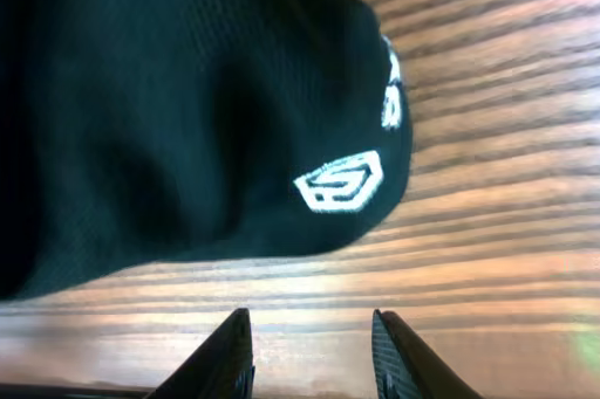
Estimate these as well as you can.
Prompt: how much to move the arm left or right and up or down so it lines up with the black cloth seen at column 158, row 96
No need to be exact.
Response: Lining up the fingers on the black cloth seen at column 158, row 96 means moving them 4 centimetres left and 5 centimetres up.

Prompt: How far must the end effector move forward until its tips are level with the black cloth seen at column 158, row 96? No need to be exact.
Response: Along the gripper's pointing direction, the black cloth seen at column 158, row 96 lies ahead of the fingertips by 2 centimetres.

